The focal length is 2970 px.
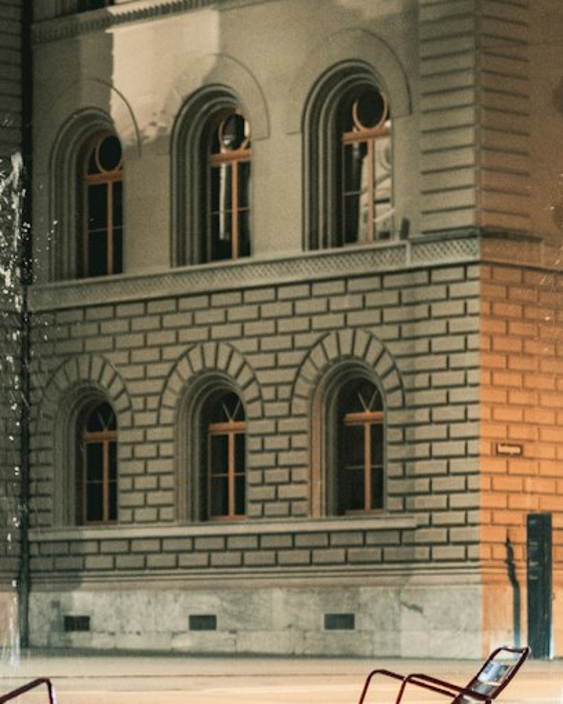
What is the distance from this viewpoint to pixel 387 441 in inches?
1607

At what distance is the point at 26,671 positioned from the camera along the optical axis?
33694 millimetres

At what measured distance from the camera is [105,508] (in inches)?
1782

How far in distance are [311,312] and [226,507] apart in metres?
3.52

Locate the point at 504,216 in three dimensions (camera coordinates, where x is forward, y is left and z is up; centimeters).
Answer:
(4009, -300, 183)

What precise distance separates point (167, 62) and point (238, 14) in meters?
1.53

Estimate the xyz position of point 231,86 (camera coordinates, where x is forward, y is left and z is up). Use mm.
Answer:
(43545, 738, 3891)

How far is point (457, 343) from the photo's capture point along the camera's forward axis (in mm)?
39903

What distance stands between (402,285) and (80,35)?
801 cm

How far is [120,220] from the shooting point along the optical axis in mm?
45830

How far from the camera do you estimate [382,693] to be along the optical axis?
2850cm

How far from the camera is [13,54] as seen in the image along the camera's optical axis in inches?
1832

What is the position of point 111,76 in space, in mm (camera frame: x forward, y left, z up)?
(45335, 2602, 4204)

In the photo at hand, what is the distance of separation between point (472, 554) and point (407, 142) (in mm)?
5857

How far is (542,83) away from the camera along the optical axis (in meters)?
41.0

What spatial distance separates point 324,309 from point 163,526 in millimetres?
4371

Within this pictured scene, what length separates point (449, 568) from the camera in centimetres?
3954

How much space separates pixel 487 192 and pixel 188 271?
5.76 metres
